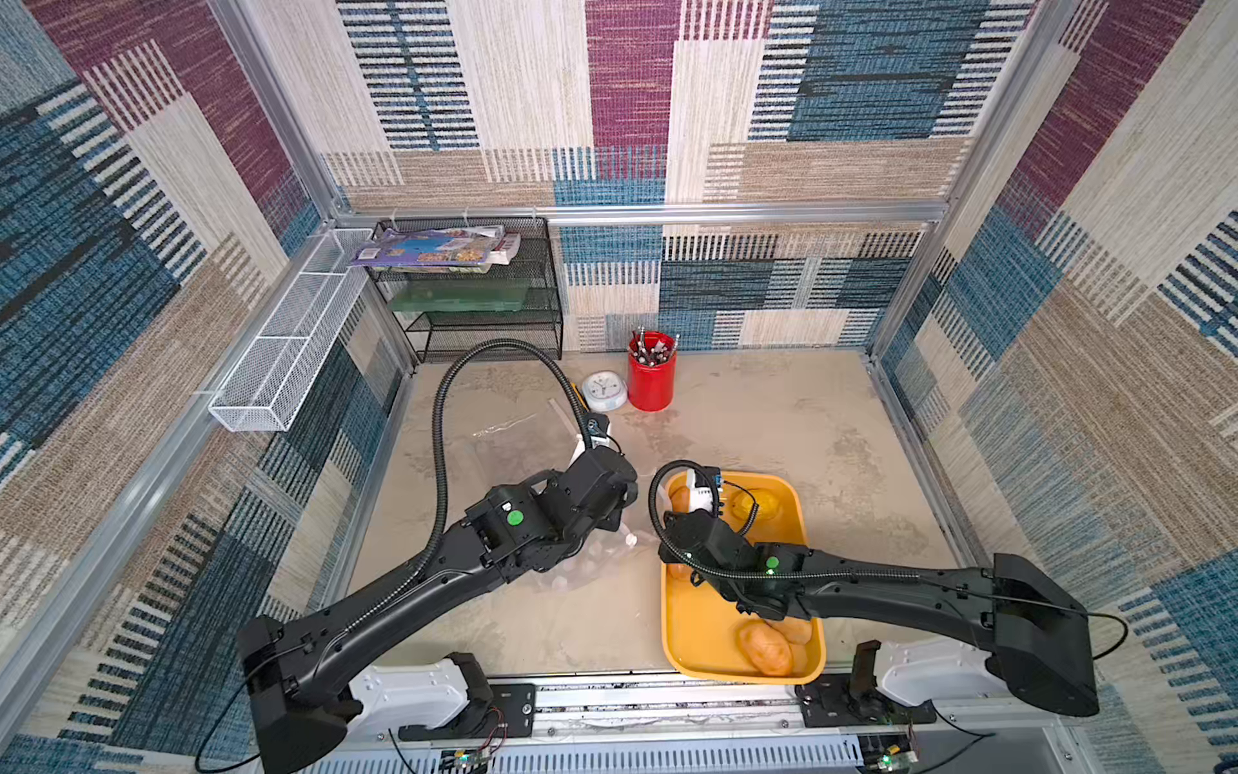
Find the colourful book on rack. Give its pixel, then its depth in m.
(456, 248), 0.833 m
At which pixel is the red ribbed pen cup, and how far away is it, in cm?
(650, 380), 110.5 cm
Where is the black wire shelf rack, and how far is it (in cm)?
(469, 289), 105.8 cm
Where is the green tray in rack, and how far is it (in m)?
(434, 294), 1.001 m
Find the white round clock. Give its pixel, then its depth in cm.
(601, 391), 111.6 cm
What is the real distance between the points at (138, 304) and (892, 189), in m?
1.18
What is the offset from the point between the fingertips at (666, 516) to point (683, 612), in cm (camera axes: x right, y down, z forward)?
3.2, 16.9, 2.3
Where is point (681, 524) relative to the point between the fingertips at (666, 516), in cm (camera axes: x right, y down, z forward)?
0.4, -3.5, -18.8
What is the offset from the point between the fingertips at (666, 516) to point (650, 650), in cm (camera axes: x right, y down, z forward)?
-2.7, 21.6, -1.1
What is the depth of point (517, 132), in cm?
84.5
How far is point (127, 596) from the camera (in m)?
0.56
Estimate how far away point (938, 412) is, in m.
1.04
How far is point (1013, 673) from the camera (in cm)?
47.2
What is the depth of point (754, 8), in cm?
71.5
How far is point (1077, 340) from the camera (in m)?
0.71
